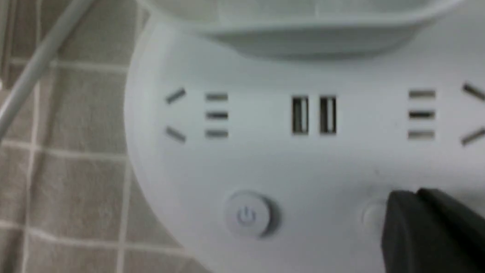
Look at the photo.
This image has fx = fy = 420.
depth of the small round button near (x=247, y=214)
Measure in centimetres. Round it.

Around 14 cm

